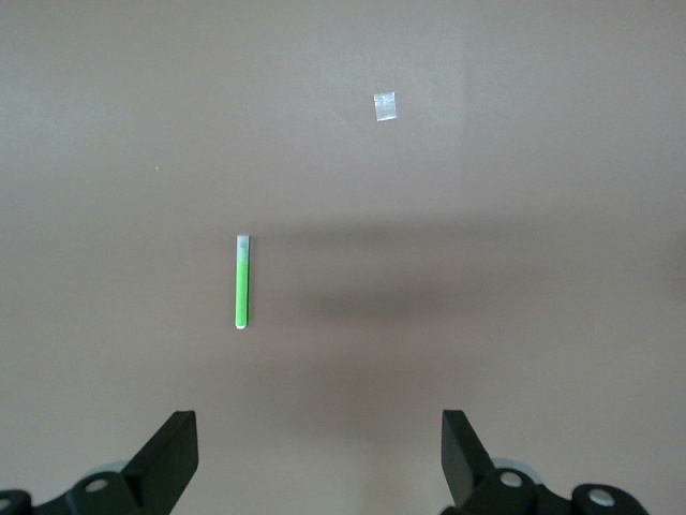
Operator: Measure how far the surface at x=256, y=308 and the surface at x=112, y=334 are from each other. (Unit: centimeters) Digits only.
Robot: 23.4
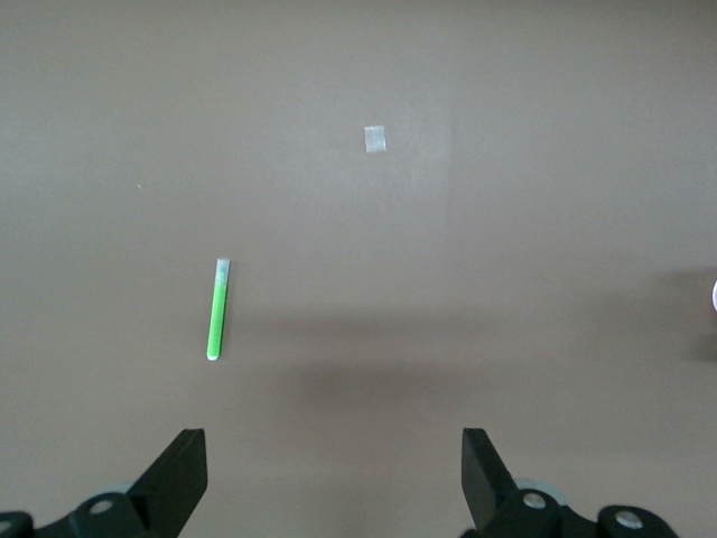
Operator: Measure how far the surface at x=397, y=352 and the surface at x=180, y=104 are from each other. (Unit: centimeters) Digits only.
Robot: 41.0
